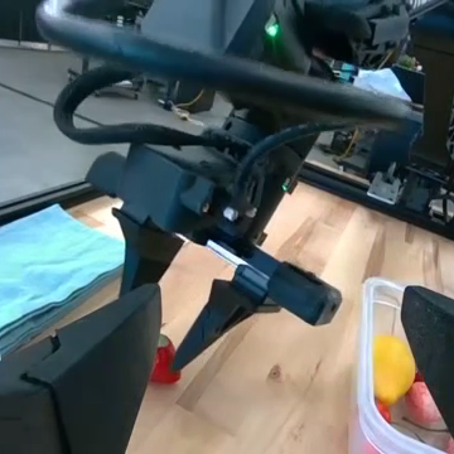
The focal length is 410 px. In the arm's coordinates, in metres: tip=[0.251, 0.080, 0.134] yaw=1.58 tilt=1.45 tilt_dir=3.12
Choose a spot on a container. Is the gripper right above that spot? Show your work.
Container: pixel (378, 436)
Spot straight below the gripper: below the image
Gap right in the image ≈ 0.089 m
Gap up in the image ≈ 0.052 m
Image right, in the arm's axes = (cos(yaw), sin(yaw)) = (cos(1.58), sin(1.58)) = (-0.009, 1.000)
Image up, in the arm's axes = (-sin(yaw), cos(yaw)) = (-1.000, -0.009)
Move = gap right * image right + gap up * image up = 0.089 * (-0.009, 1.000) + 0.052 * (-1.000, -0.009) = (-0.053, 0.089) m
Target = tip + move = (0.251, 0.080) + (-0.053, 0.089) = (0.198, 0.169) m
Length of the move = sqrt((-0.053)^2 + 0.089^2) = 0.104 m
Lined up (within 0.02 m)? 0.104 >= 0.02, so no
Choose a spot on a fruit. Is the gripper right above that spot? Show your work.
Fruit: pixel (392, 367)
Spot straight below the gripper: below the image
Gap right in the image ≈ 0.133 m
Gap up in the image ≈ 0.131 m
Image right, in the arm's axes = (cos(yaw), sin(yaw)) = (cos(1.58), sin(1.58)) = (-0.009, 1.000)
Image up, in the arm's axes = (-sin(yaw), cos(yaw)) = (-1.000, -0.009)
Move = gap right * image right + gap up * image up = 0.133 * (-0.009, 1.000) + 0.131 * (-1.000, -0.009) = (-0.132, 0.132) m
Target = tip + move = (0.251, 0.080) + (-0.132, 0.132) = (0.119, 0.212) m
Length of the move = sqrt((-0.132)^2 + 0.132^2) = 0.187 m
Lined up (within 0.02 m)? 0.187 >= 0.02, so no
